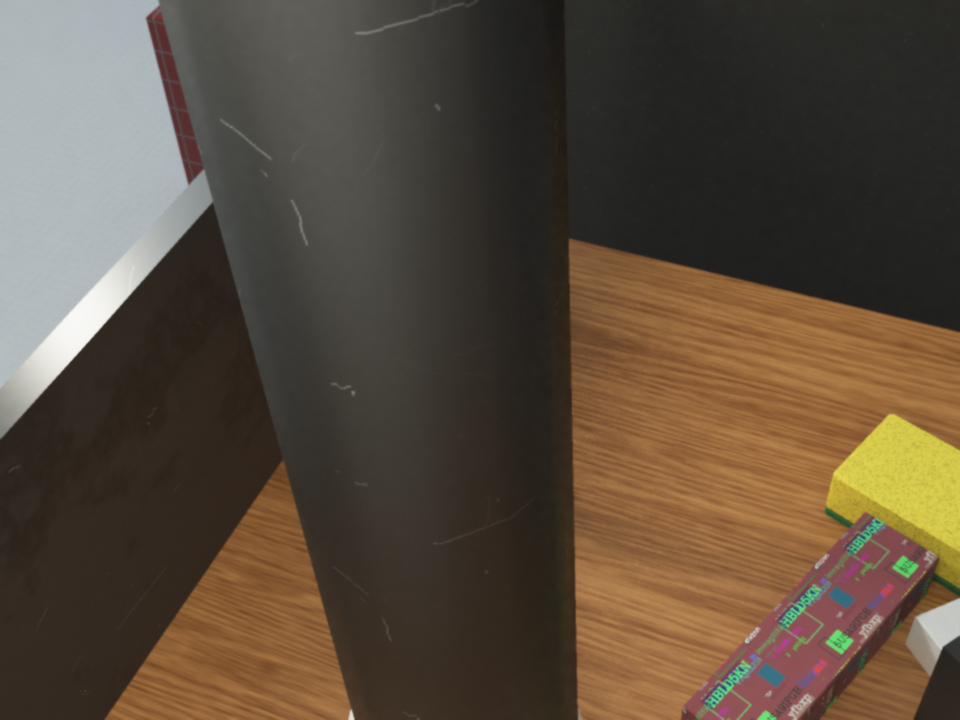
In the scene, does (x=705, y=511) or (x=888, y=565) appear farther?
(x=705, y=511)

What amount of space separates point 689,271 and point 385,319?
0.71 meters

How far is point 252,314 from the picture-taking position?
308 mm

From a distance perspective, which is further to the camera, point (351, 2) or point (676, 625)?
point (676, 625)

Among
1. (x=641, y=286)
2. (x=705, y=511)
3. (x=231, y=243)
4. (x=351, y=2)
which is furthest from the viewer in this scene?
(x=641, y=286)

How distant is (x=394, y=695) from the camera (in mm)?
405

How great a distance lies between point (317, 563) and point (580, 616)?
1.295 ft

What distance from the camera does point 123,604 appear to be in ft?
2.31

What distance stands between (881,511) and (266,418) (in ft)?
1.25

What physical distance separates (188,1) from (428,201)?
0.06 meters

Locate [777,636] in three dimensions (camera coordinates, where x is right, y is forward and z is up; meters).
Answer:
(0.162, 0.694, -0.151)

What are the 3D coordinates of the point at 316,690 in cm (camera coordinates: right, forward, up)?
(-9.3, 72.5, -18.8)

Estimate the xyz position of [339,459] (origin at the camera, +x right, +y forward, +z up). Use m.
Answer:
(-0.036, 0.322, -0.025)

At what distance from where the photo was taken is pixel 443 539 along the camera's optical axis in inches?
13.34

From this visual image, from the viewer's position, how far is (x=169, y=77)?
211.7 centimetres

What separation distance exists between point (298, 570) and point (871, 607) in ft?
1.11

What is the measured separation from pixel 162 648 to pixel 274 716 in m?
0.09

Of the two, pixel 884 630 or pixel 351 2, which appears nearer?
pixel 351 2

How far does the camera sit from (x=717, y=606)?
2.473 feet

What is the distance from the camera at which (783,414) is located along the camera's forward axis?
85.8cm

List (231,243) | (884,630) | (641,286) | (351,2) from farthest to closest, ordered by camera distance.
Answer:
(641,286) > (884,630) > (231,243) > (351,2)

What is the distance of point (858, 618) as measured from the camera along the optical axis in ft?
2.30

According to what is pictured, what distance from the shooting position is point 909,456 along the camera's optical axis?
777mm
